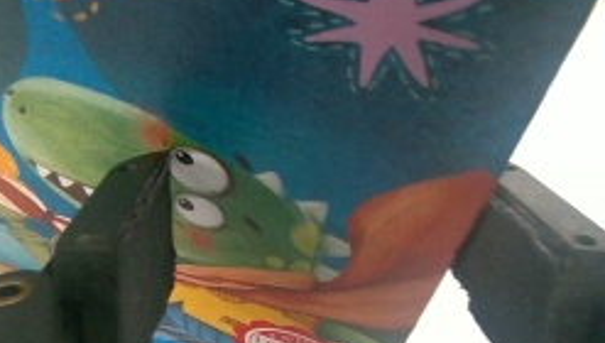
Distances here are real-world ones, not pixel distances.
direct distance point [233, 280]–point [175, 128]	0.050 metres
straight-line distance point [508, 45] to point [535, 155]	0.218 metres
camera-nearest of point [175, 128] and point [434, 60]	point [434, 60]
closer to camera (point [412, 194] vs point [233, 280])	point [412, 194]
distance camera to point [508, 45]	0.062 metres
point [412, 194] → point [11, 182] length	0.098 metres
